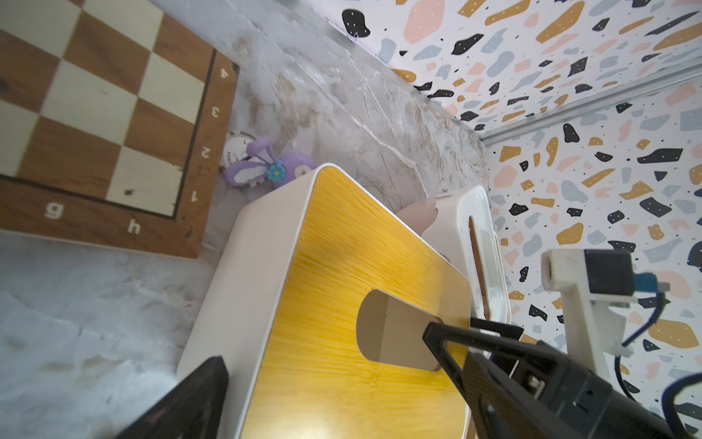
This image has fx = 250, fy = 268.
### is the gripper right of the small purple toy located at (247, 172)
Reply YES or NO.
YES.

### Find how much the small purple toy located at (247, 172) is above or below the end effector axis, per the wrist camera. Report lengths in meters.
Up: 0.044 m.

